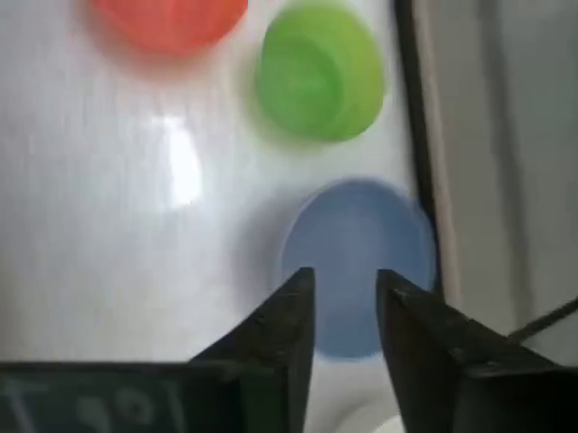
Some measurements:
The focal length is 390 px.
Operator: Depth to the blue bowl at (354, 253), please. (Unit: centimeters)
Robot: 40.4
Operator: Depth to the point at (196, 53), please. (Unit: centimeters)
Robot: 33.0
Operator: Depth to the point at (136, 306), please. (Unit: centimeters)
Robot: 31.8
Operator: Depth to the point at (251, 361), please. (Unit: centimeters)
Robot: 5.9
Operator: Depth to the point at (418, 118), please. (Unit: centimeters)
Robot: 43.2
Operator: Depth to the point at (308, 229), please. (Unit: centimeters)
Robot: 38.1
